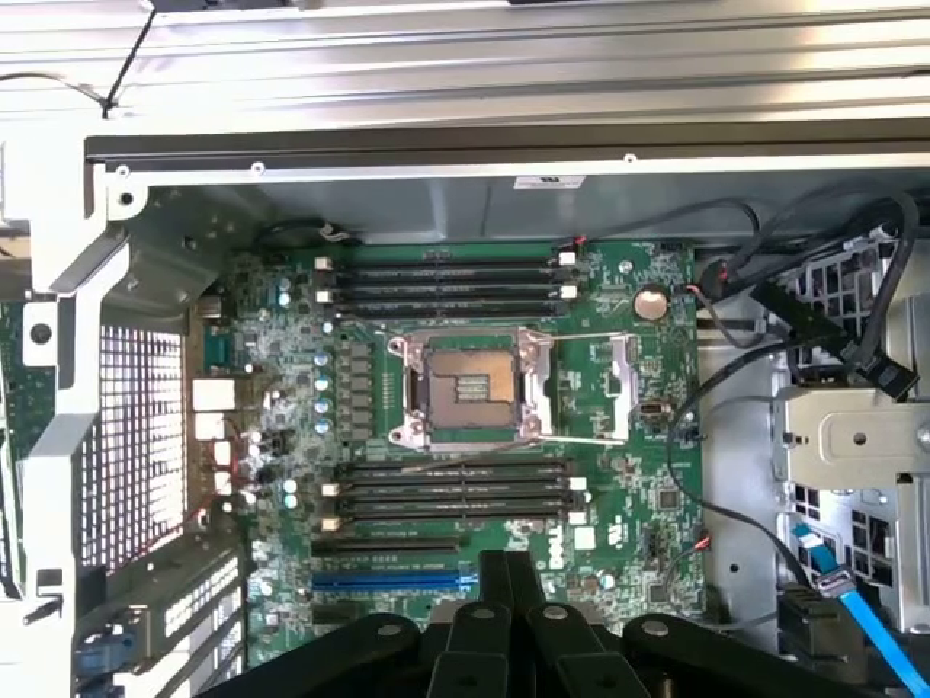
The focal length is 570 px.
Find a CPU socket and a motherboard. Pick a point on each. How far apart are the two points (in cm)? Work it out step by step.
CPU socket: pixel (472, 378), depth ≈ 35.7 cm
Motherboard: pixel (446, 403), depth ≈ 35.6 cm
Gap across the image ≈ 2.2 cm
Depth gap = 35.7 − 35.6 = 0.1 cm
Distance = √(gap across the image² + depth gap²) = √(2.2² + 0.1²) = 2.2 cm
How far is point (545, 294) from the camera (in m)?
0.357
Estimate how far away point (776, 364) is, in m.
0.370
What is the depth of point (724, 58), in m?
0.374
